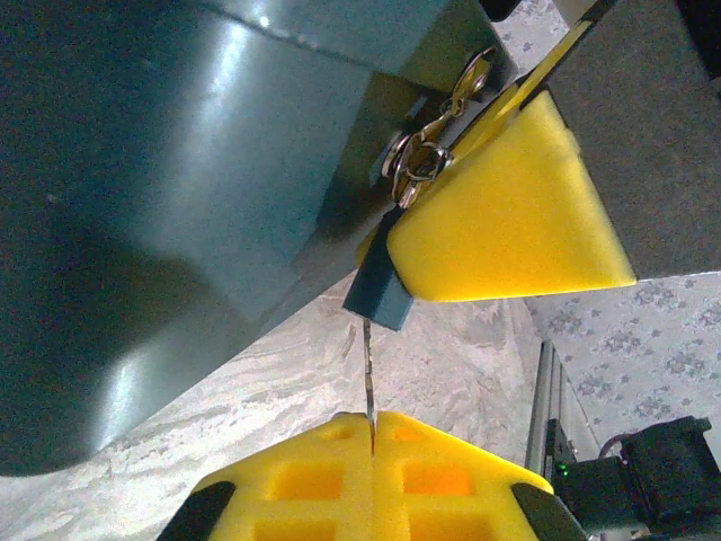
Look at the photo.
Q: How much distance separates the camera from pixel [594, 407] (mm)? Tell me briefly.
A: About 689 millimetres from the camera.
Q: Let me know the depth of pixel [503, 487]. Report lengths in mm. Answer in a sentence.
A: I'd estimate 62 millimetres.
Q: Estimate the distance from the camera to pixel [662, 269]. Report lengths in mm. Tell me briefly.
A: 66 millimetres from the camera.
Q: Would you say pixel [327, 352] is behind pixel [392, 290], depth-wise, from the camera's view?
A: yes
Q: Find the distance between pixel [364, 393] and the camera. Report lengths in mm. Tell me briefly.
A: About 232 millimetres from the camera.
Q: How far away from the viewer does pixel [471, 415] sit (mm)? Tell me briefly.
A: Around 341 millimetres.
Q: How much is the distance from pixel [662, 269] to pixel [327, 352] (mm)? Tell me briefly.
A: Somewhere around 170 millimetres.
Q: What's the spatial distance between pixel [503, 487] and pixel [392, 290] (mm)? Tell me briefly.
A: Around 38 millimetres, point to point.
